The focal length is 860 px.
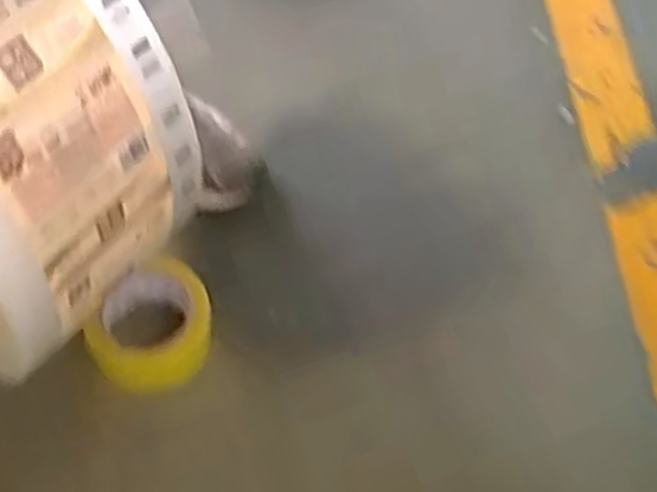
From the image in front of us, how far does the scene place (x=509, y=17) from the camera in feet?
3.442

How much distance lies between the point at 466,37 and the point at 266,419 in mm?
541

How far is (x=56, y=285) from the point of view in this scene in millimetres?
558

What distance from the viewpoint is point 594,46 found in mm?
1037

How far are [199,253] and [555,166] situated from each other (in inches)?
15.78

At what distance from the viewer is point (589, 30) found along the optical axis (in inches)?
41.27

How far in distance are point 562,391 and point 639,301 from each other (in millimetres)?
130

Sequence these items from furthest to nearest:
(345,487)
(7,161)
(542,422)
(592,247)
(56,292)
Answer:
(592,247) > (542,422) > (345,487) > (56,292) > (7,161)

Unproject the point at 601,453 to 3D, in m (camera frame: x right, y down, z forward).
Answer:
(0.245, 0.187, 0.784)

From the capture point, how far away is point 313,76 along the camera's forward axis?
1015 millimetres

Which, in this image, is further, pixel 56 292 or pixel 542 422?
pixel 542 422

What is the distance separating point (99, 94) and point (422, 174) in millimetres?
486

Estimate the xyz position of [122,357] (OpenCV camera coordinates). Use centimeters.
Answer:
(-17.5, 9.5, 72.5)

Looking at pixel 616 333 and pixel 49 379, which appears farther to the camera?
pixel 616 333

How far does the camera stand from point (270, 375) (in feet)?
2.523

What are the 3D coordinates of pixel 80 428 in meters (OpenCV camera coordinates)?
(-0.218, 0.160, 0.747)

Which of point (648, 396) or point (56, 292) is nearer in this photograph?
point (56, 292)

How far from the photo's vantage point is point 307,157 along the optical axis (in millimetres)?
962

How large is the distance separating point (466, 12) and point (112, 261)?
62.9 cm

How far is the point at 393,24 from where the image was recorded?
3.454 feet

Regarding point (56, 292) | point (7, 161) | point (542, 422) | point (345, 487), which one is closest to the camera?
point (7, 161)

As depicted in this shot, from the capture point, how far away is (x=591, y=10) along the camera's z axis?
1.061 meters

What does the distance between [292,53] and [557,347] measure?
46.1 centimetres
